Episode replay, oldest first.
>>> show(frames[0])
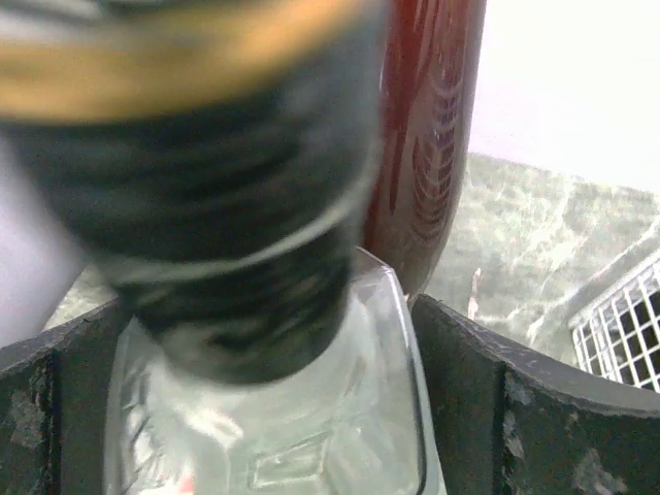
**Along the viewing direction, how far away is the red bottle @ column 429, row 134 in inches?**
5.6in

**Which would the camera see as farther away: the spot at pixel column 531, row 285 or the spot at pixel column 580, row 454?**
the spot at pixel column 531, row 285

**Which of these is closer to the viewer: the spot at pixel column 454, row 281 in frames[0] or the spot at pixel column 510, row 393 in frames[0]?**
the spot at pixel column 510, row 393 in frames[0]

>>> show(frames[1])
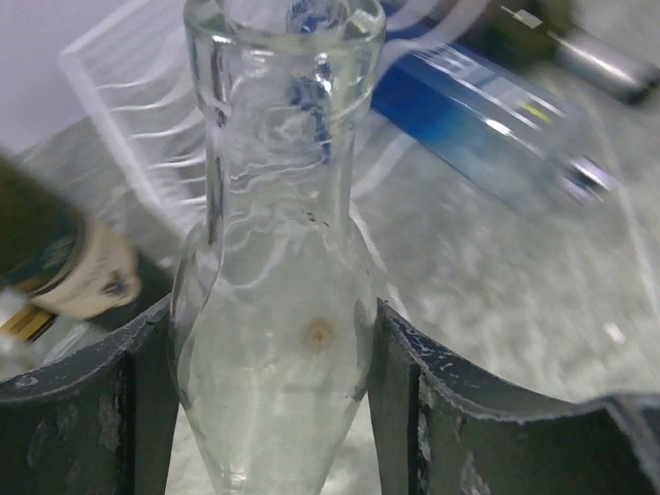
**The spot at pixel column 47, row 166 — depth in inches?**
21.2in

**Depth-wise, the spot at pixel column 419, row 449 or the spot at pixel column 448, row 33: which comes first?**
the spot at pixel column 419, row 449

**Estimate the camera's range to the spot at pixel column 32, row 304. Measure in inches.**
13.5in

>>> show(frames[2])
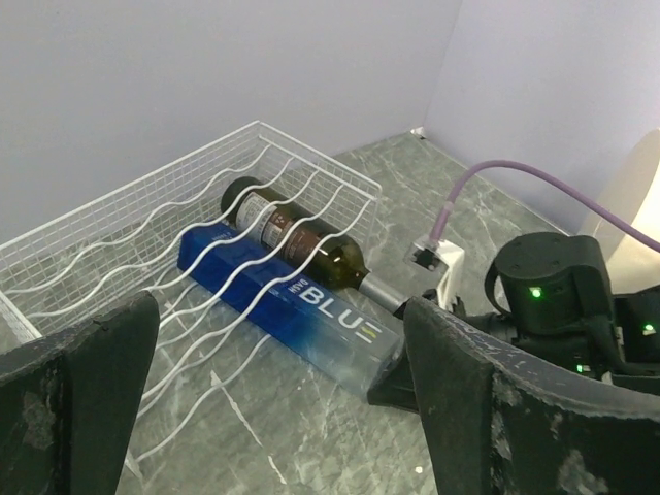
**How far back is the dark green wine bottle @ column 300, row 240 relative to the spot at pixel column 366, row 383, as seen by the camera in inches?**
3.4in

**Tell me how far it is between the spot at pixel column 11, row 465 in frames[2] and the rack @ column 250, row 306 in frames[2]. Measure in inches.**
16.5in

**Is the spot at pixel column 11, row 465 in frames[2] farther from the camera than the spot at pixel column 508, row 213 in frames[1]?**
no

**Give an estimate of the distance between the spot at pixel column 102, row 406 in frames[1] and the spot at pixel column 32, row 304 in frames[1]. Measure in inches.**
13.5in

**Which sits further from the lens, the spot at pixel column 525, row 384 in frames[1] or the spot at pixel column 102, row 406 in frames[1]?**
the spot at pixel column 525, row 384 in frames[1]

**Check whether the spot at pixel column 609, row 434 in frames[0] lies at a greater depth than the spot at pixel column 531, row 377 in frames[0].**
no

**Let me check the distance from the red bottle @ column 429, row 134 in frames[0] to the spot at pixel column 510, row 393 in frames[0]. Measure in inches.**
3.4in

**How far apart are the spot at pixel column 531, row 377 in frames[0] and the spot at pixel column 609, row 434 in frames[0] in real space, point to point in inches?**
0.9in

